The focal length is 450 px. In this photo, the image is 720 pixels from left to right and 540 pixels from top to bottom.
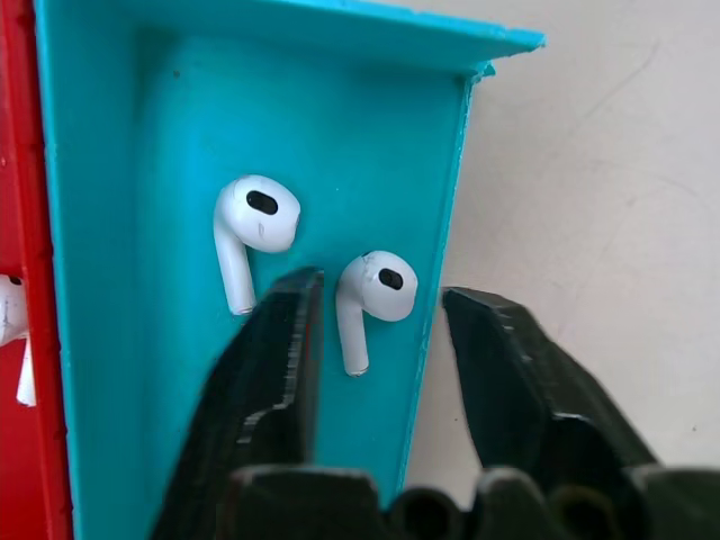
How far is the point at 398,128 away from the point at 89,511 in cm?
10.9

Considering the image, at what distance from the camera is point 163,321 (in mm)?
113

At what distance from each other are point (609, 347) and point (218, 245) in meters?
0.115

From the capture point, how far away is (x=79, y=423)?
0.283 feet

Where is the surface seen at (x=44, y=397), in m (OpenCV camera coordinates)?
(-0.058, 0.024, 0.082)

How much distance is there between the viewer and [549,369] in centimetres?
6.9

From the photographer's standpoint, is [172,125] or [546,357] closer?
[546,357]

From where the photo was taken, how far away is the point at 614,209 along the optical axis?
4.70 inches

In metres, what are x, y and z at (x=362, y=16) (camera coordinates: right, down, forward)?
(0.001, -0.042, 0.073)

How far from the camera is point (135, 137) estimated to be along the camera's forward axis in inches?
3.97

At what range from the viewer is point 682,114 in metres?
0.114

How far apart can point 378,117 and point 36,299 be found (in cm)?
7.9

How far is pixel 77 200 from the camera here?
7.8 cm

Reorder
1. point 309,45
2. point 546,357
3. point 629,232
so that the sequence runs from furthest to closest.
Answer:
point 629,232
point 309,45
point 546,357

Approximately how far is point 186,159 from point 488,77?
0.073 metres

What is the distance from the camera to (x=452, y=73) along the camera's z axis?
0.335 ft

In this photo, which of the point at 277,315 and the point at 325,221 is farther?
the point at 325,221

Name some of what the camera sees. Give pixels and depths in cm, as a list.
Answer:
- blue tray (170, 170): 10.3 cm
